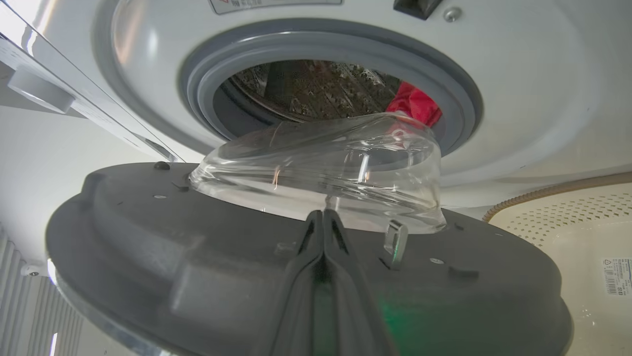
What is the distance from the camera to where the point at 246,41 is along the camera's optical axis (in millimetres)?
176

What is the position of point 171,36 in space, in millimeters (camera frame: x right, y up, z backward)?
(-112, 126, -183)

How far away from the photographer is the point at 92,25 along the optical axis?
15.8 centimetres

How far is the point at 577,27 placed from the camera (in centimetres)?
12.5

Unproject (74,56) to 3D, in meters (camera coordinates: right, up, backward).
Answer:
(-0.208, 0.123, -0.196)

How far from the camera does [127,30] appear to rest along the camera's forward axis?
0.176 m

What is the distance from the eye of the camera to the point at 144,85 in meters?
0.246

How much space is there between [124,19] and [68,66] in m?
0.104

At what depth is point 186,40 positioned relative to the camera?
0.612 feet

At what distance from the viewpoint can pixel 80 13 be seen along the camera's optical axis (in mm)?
148

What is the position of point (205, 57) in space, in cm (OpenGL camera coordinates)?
(-9.3, 11.8, -20.0)

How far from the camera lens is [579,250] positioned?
36.0 centimetres

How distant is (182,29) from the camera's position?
6.91 inches

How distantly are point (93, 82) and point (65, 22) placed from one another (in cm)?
9.6
